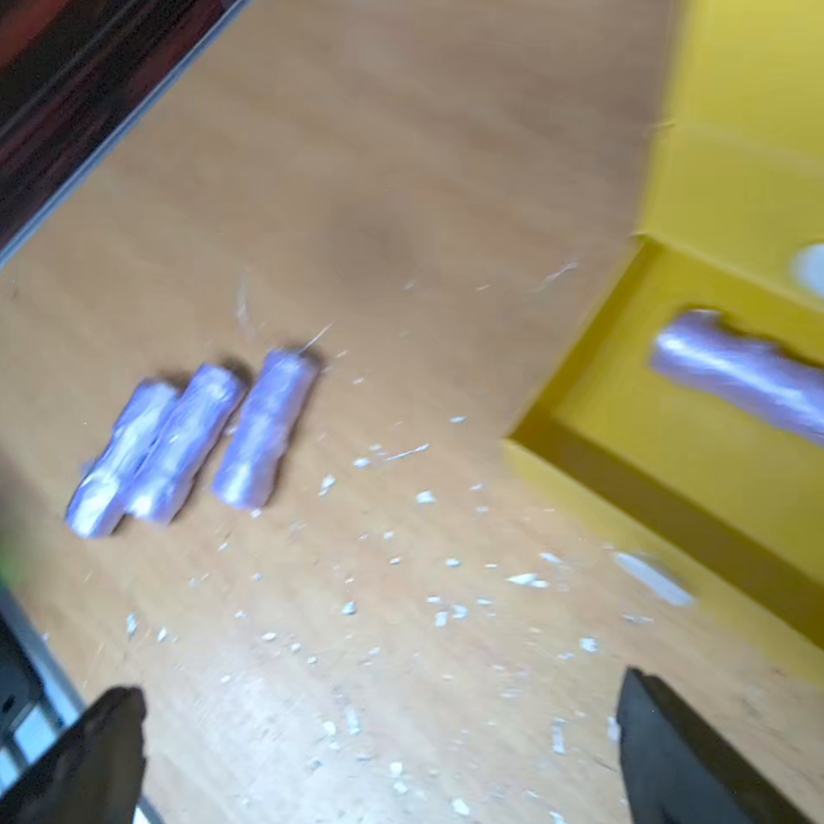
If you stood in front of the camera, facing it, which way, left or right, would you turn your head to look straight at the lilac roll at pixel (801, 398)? Left.
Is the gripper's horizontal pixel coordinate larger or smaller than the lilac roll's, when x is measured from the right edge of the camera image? Larger.
